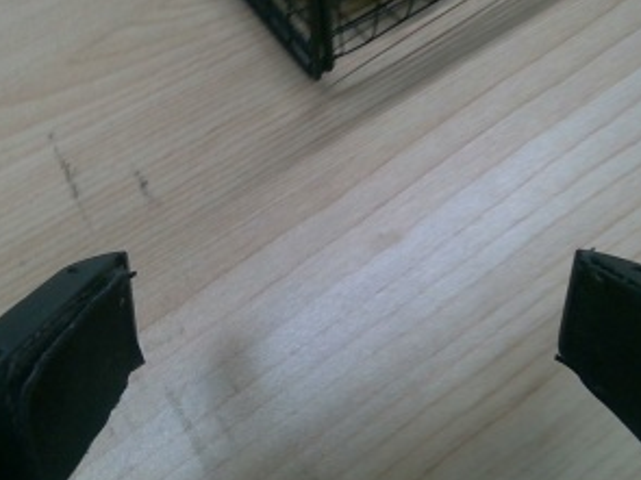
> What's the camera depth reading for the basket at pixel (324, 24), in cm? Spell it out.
thirteen centimetres
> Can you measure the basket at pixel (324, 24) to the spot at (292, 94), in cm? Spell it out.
three centimetres
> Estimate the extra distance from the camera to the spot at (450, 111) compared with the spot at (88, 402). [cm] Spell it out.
eight centimetres
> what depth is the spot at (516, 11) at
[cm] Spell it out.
sixteen centimetres
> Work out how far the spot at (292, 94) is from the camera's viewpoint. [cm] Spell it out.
sixteen centimetres
